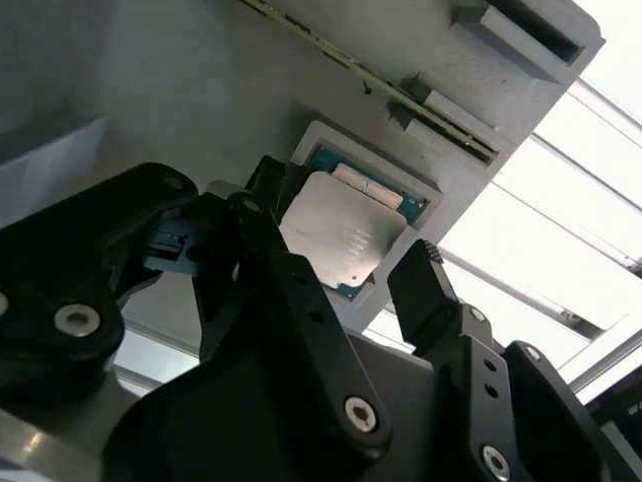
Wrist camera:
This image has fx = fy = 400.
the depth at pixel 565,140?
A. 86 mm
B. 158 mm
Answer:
B
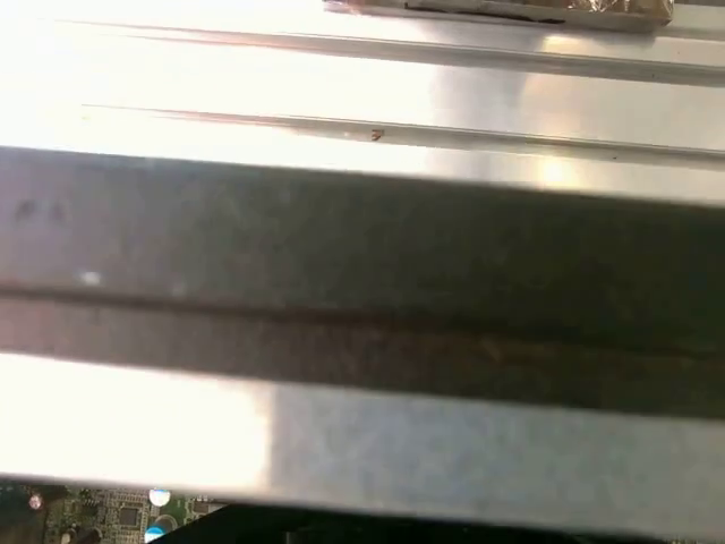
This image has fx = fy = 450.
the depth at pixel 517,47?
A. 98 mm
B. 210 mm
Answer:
B
